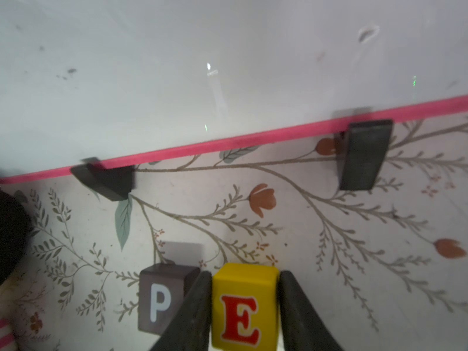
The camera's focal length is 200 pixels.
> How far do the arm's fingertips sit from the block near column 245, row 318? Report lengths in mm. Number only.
14
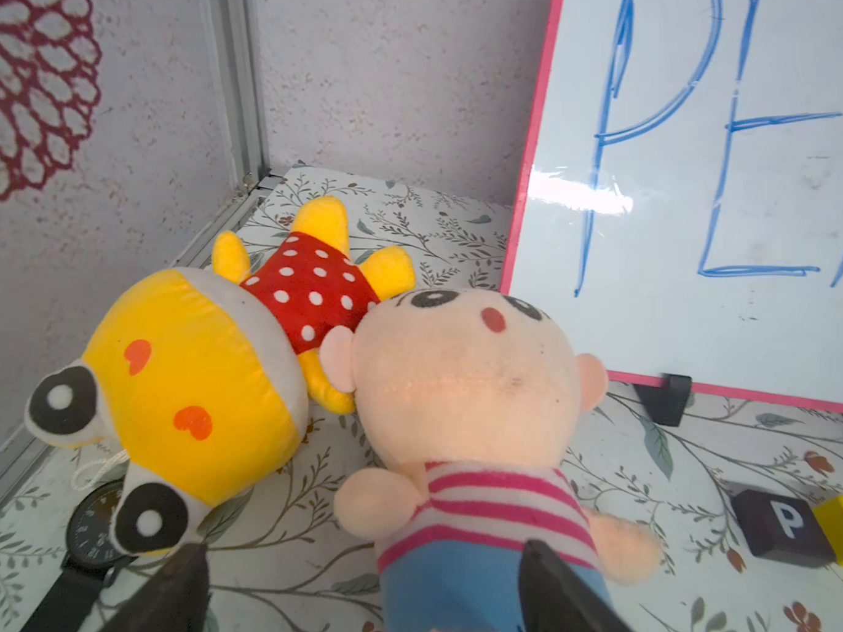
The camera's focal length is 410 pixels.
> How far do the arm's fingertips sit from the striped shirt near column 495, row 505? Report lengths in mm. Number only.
71
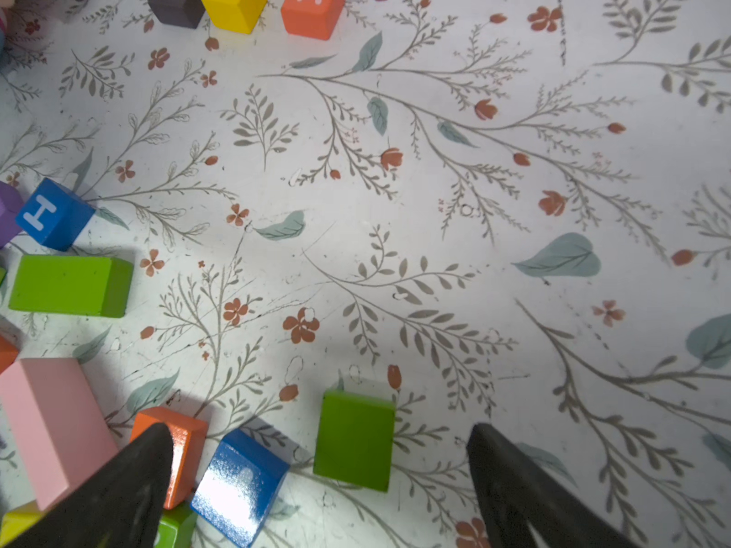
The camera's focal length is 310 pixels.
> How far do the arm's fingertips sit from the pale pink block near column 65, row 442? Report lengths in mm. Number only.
119
